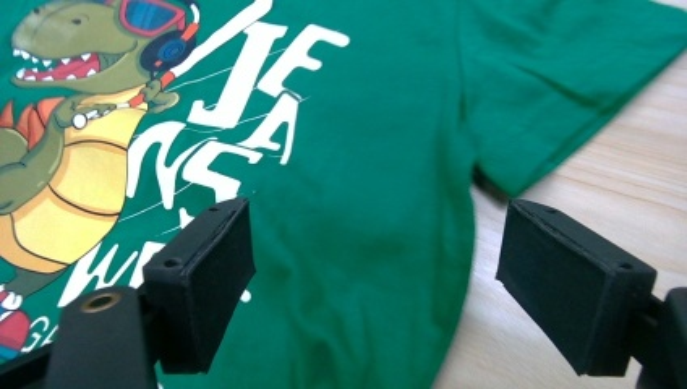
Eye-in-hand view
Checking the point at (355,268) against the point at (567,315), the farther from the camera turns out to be the point at (355,268).
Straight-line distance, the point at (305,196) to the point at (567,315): 0.10 m.
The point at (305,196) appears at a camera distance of 0.15 m.
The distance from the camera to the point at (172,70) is 0.19 m.
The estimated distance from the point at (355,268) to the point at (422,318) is 0.03 m.
